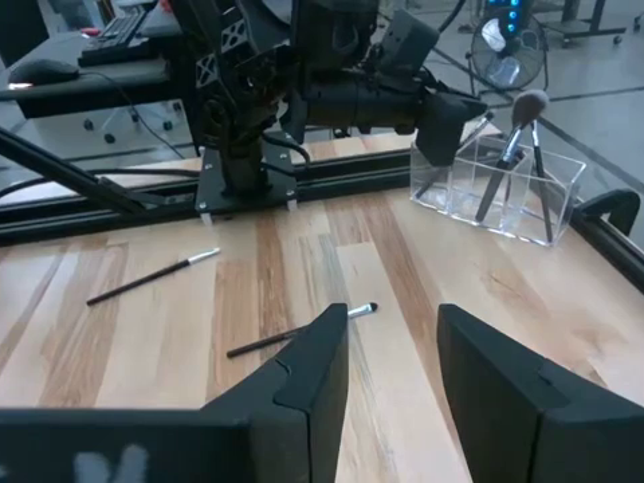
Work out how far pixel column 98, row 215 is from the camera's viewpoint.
55.1 cm

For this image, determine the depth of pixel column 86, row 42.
107.9 cm

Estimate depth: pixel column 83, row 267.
49.7 cm

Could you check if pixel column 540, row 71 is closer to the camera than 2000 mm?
no

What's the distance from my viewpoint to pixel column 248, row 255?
48.6 cm

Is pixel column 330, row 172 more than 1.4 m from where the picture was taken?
no

